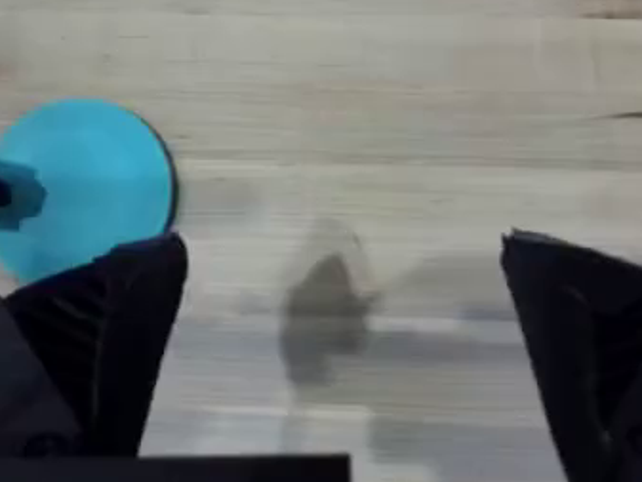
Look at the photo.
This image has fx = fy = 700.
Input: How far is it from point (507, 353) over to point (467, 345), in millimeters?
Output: 22 millimeters
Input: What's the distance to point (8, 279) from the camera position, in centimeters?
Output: 41.8 centimeters
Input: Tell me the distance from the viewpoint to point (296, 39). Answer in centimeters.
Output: 41.4 centimeters
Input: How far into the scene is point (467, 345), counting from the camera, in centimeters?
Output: 39.4 centimeters
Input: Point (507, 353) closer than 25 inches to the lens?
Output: Yep
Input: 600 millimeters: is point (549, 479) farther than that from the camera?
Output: Nope
